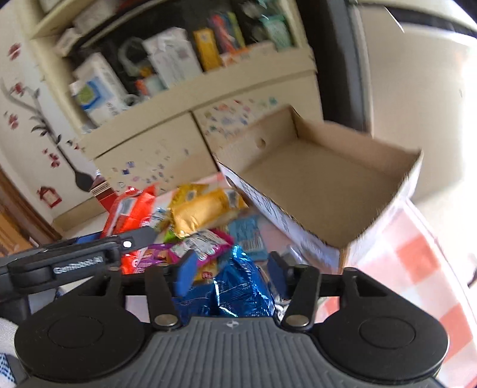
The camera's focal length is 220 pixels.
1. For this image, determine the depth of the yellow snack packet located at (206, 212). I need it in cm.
About 34.0 centimetres from the camera.
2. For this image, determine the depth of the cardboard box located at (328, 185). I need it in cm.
About 33.3 centimetres from the camera.
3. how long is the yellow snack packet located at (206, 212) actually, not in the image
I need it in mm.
Somewhere around 119 millimetres.
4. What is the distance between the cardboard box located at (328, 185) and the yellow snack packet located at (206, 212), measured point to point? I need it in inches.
That's roughly 7.9 inches.
